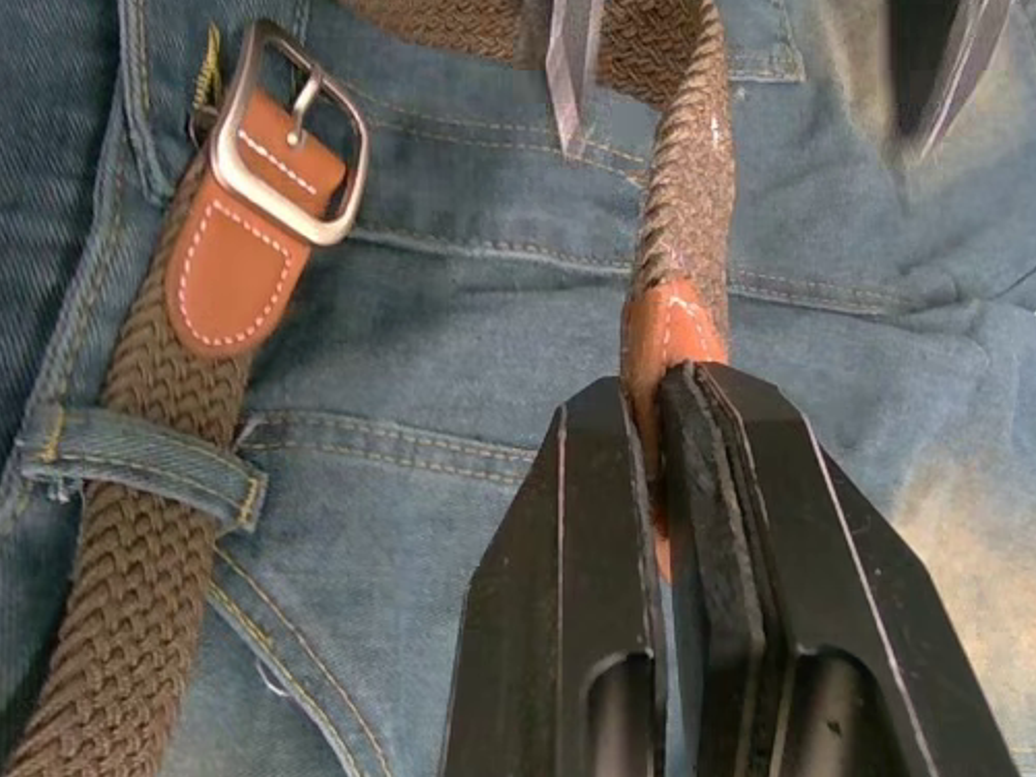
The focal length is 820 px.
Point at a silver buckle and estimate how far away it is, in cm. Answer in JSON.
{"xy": [232, 174], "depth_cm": 17.6}
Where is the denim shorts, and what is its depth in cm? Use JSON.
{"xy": [890, 277], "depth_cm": 32.8}
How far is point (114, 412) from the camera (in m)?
0.156
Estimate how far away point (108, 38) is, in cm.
18.7
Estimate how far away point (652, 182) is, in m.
0.113
